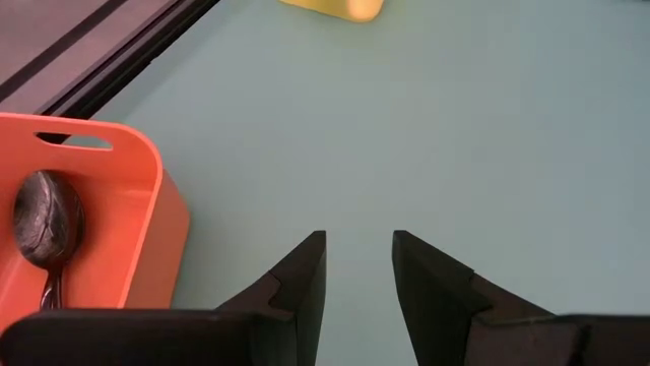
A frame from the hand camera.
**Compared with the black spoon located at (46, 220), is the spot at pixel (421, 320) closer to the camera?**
yes

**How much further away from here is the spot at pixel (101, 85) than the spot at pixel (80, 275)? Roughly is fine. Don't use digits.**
five centimetres

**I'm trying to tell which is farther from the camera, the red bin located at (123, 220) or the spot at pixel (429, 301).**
the red bin located at (123, 220)

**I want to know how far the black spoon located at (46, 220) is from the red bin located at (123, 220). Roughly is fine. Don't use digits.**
four centimetres

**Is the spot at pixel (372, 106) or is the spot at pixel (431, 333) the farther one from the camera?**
the spot at pixel (372, 106)

